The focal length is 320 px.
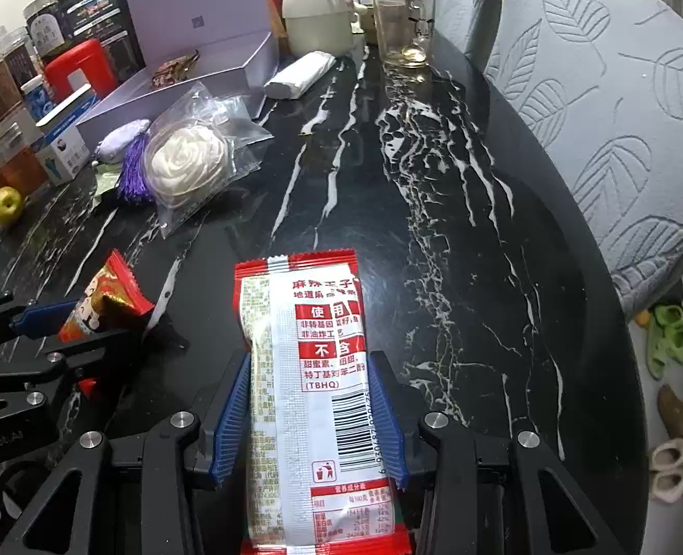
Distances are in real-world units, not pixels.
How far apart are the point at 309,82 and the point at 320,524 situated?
0.377 metres

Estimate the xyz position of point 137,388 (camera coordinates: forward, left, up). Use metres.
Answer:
(0.127, 0.099, -0.056)

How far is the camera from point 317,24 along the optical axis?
1.093 feet

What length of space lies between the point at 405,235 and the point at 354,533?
14.5cm

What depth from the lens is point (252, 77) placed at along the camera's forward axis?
0.856 feet

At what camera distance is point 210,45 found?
36.7 centimetres

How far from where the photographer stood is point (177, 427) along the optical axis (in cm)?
6.9

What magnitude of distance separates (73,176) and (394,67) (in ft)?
1.425

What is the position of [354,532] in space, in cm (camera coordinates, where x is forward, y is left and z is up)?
(7.7, -0.7, -8.0)

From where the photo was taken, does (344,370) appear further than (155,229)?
No

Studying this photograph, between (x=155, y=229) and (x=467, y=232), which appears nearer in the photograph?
(x=467, y=232)

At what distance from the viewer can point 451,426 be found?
7.7cm

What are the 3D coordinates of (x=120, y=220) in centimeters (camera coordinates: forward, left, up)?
(20.7, 17.5, 4.6)

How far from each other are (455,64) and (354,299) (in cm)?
43.4

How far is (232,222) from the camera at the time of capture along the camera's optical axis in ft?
0.625

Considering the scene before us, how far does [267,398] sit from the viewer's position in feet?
0.349

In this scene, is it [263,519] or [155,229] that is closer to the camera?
[263,519]

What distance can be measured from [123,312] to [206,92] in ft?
0.633

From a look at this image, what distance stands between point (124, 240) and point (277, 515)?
0.672 feet

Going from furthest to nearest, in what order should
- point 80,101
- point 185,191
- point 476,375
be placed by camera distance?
1. point 80,101
2. point 185,191
3. point 476,375

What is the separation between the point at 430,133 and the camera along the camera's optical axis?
0.794ft

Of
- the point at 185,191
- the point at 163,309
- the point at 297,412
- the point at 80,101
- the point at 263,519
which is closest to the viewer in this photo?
the point at 263,519

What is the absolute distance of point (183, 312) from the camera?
15.3 cm
